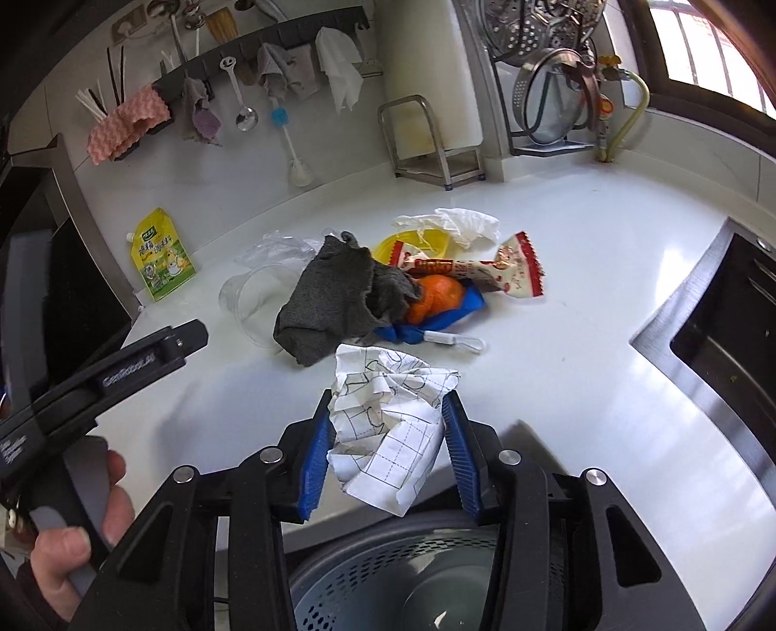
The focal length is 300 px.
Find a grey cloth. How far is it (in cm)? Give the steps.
Pixel: (335, 296)
Endpoints: (303, 365), (377, 261)
Apparent size = sqrt((377 - 303)^2 + (365 - 261)^2) = 128 px
True size: about 9.3 cm
Depth = focal length * true size / apparent size = 300 * 9.3 / 128 = 21.8 cm
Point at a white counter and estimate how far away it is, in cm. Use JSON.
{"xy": [557, 388], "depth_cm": 14.7}
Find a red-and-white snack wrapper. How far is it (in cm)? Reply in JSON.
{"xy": [490, 270], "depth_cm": 19.1}
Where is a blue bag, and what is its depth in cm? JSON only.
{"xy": [431, 325], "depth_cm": 19.4}
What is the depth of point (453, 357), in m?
0.187
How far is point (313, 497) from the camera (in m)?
0.073
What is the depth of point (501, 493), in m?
0.066
